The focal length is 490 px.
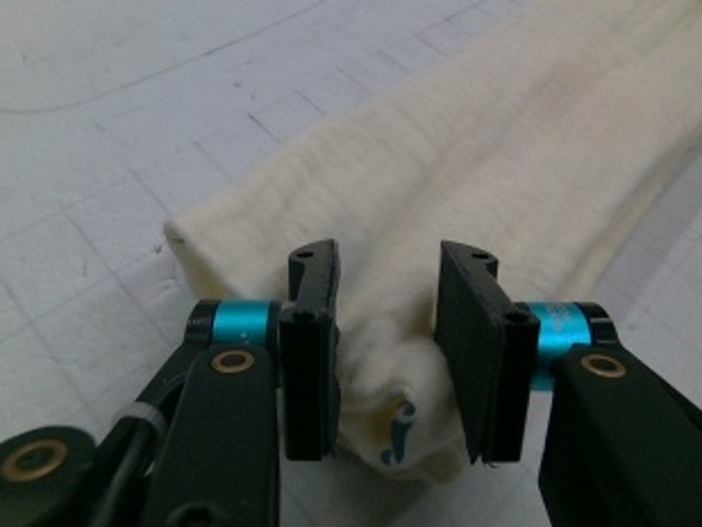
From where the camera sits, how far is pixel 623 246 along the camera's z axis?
5.57 inches

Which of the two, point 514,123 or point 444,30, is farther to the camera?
point 444,30

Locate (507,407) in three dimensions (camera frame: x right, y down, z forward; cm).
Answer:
(2.3, 2.1, 7.3)

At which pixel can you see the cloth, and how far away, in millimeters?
(387, 403), 87 millimeters

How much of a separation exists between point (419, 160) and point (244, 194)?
0.165 ft

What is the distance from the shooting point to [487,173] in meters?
0.14

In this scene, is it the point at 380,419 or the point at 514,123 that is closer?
the point at 380,419

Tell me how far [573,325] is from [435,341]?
28 millimetres

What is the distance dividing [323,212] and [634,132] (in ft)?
0.38

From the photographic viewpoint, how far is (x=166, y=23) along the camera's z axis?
169 millimetres

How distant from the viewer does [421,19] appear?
0.19 meters

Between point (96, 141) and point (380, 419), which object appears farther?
point (96, 141)

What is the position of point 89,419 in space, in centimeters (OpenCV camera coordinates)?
(-5.3, 3.1, 9.8)

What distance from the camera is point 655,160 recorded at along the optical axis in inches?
6.24

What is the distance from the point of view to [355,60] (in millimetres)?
173

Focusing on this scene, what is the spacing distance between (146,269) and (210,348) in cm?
5.6

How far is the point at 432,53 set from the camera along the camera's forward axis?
0.599ft

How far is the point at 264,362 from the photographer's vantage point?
0.07 m
